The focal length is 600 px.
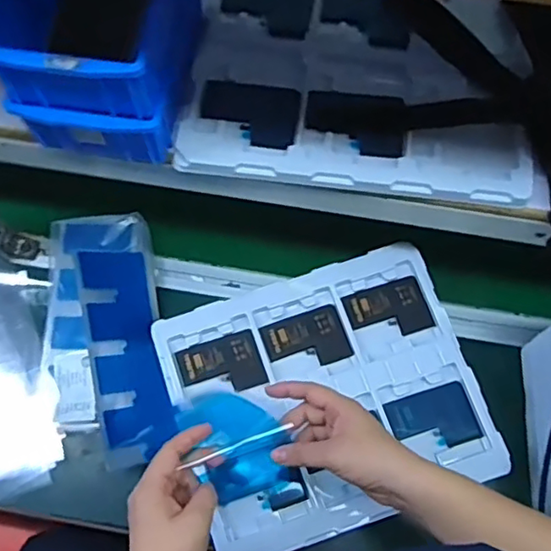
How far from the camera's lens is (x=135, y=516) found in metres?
0.44

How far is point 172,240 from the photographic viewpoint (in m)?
0.78

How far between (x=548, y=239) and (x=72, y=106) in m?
0.43

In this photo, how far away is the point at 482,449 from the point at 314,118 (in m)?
0.38

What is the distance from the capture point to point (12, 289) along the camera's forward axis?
0.77 meters

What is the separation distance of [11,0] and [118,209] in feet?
0.94

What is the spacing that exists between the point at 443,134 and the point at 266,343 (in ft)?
0.92

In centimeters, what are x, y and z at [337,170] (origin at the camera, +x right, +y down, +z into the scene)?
(5.5, -9.3, 55.5)

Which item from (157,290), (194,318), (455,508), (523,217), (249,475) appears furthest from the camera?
(157,290)

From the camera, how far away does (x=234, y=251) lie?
0.79 meters

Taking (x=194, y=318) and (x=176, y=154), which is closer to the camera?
(x=176, y=154)

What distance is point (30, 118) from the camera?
0.53 metres

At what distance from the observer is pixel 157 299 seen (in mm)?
750

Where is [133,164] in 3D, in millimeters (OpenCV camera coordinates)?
(-132, -101, 576)

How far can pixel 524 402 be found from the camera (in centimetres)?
70.2

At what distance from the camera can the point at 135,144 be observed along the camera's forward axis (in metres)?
0.55

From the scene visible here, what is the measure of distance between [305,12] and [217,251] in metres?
0.30

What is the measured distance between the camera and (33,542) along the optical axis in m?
0.72

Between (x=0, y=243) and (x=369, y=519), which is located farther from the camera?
(x=0, y=243)

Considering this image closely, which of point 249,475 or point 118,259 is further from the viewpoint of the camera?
point 118,259

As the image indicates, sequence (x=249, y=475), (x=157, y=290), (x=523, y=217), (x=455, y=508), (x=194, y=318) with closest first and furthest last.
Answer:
(x=455, y=508) → (x=523, y=217) → (x=249, y=475) → (x=194, y=318) → (x=157, y=290)

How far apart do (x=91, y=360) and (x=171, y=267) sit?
0.546 feet

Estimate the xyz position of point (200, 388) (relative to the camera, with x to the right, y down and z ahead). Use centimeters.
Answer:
(-8.2, 12.4, 65.1)
